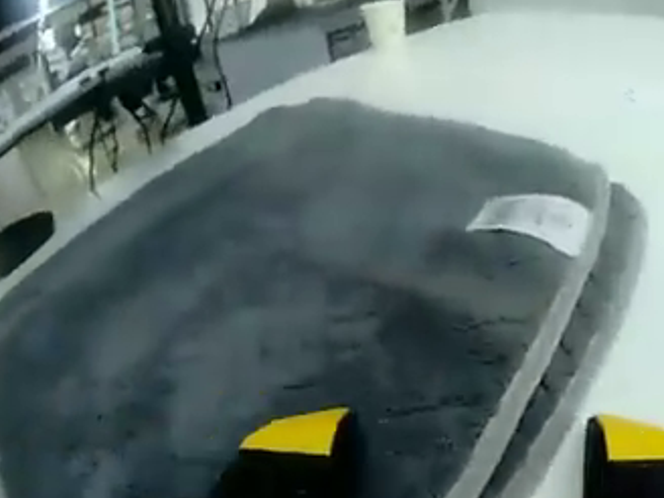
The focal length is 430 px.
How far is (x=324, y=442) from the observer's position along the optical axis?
0.099m

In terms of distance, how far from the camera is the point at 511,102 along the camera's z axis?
1.114 feet

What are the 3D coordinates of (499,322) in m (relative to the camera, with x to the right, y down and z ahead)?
(0.058, 0.027, 0.141)

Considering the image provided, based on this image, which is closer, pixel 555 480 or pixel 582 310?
pixel 555 480

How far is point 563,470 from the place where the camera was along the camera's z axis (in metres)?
0.101

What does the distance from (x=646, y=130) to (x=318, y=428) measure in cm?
29.7

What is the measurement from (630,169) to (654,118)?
98 mm

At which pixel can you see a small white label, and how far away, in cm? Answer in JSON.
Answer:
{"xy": [531, 219], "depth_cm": 17.8}

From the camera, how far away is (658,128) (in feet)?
0.780

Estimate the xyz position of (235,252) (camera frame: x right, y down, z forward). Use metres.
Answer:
(-0.053, 0.002, 0.232)

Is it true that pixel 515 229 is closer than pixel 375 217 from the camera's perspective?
Yes

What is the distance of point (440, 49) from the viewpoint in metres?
0.589

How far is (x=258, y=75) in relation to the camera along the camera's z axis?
2.440 meters

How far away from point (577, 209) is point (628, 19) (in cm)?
77.7

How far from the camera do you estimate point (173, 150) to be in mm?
516

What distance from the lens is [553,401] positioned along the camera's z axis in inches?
4.75

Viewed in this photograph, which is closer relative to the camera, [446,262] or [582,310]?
[582,310]

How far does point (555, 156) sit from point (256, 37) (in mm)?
2435
